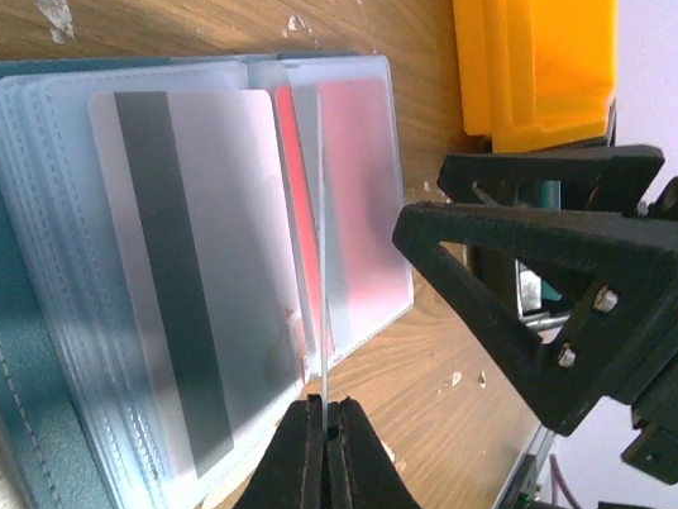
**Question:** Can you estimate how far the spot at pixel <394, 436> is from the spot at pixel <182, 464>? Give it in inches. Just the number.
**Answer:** 5.9

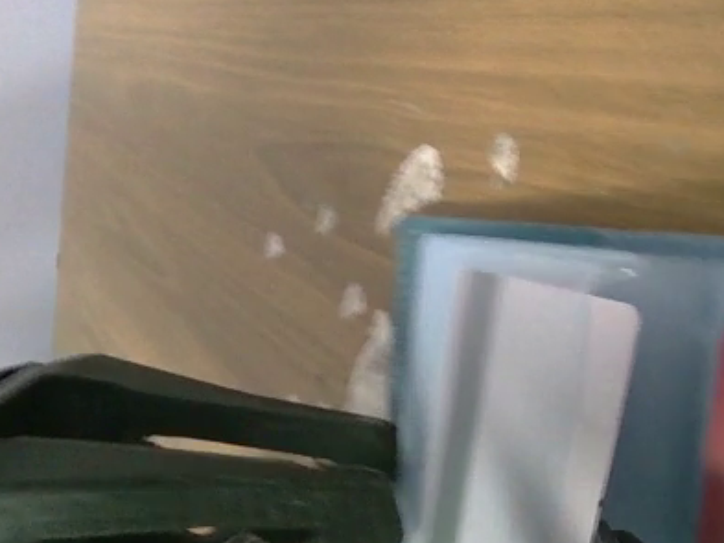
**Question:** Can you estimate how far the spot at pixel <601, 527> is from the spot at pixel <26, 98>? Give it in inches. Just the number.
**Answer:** 21.5

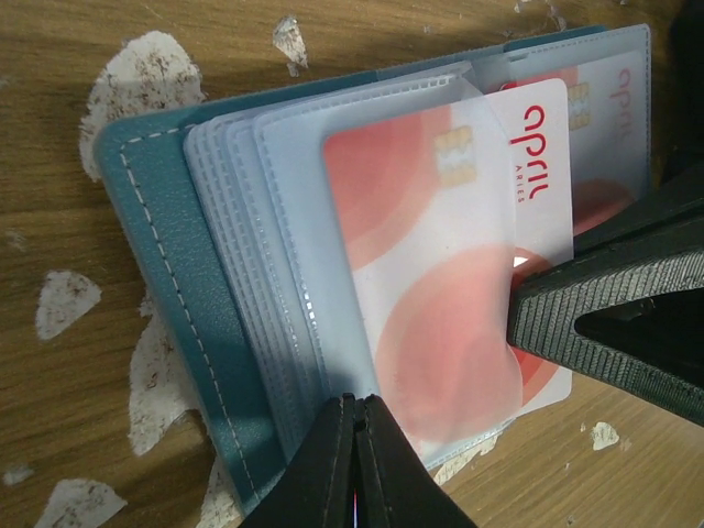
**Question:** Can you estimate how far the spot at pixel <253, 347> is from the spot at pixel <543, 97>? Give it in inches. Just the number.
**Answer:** 3.1

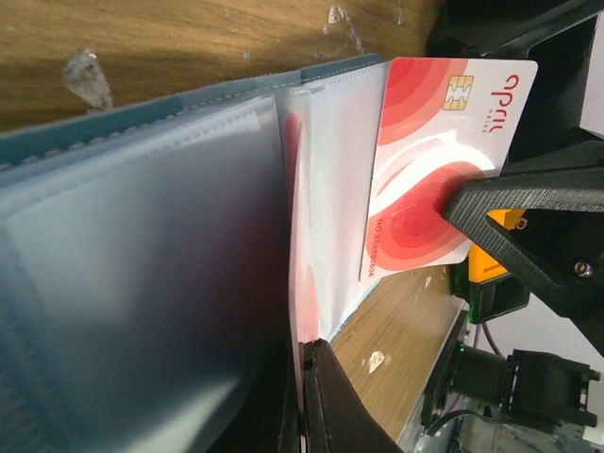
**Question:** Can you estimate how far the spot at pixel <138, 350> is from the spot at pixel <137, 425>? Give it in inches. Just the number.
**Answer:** 0.7

